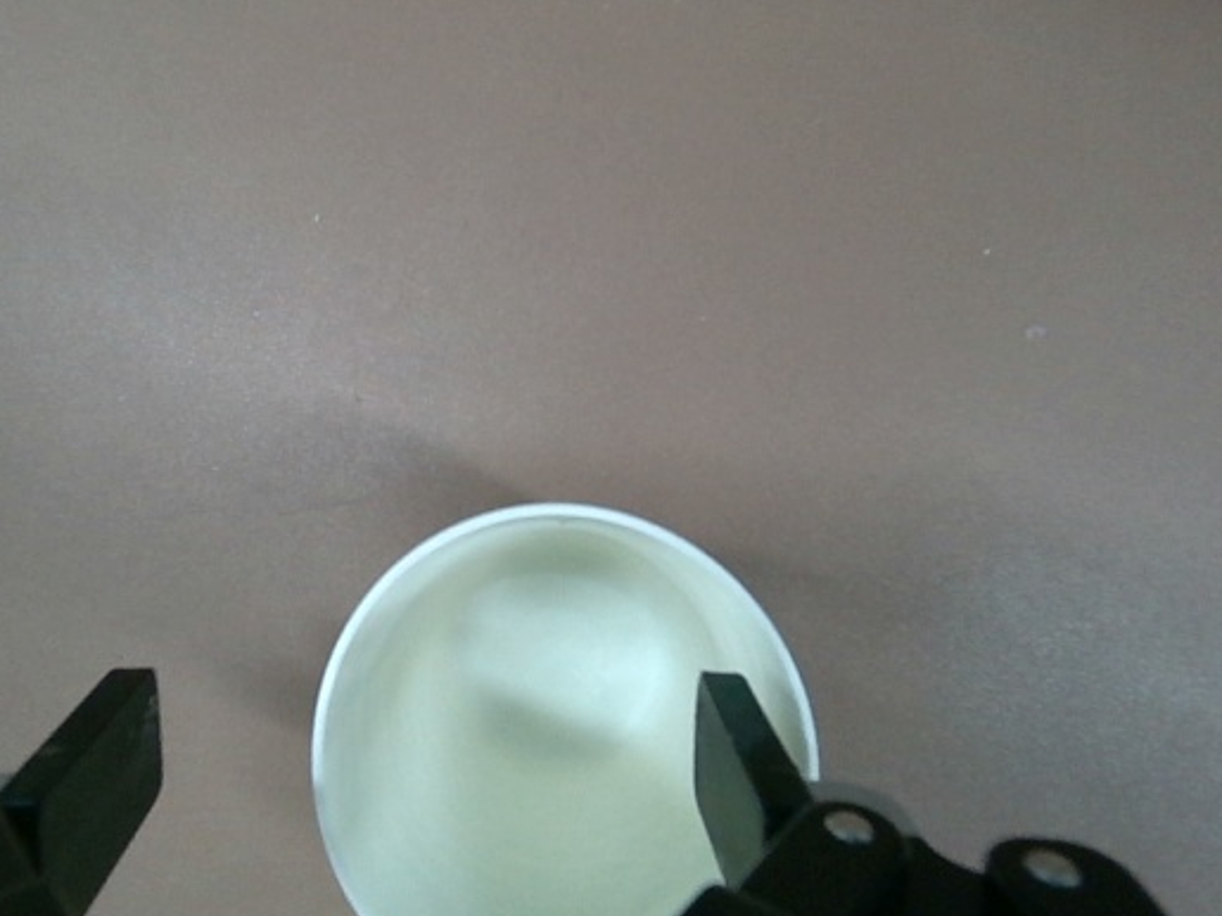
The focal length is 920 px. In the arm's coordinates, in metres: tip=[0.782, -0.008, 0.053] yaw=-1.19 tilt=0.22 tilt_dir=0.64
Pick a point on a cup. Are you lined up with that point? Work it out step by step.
Cup: pixel (511, 687)
Where the gripper would land: (446, 683)
Offset right in the image ≈ 0.014 m
Offset up in the image ≈ -0.002 m
Image right, in the arm's axes = (cos(yaw), sin(yaw)) = (cos(-1.19), sin(-1.19)) = (0.372, -0.928)
Image up, in the arm's axes = (-sin(yaw), cos(yaw)) = (0.928, 0.372)
Move = offset right × image right + offset up × image up = 0.014 × (0.372, -0.928) + (-0.002) × (0.928, 0.372) = (0.003, -0.014) m
New position = tip + move = (0.782, -0.008) + (0.003, -0.014) = (0.785, -0.022) m
Distance to move = √(0.003² + (-0.014)²) = 0.014 m
Lined up (within 0.02 m)? 0.014 < 0.02, so yes
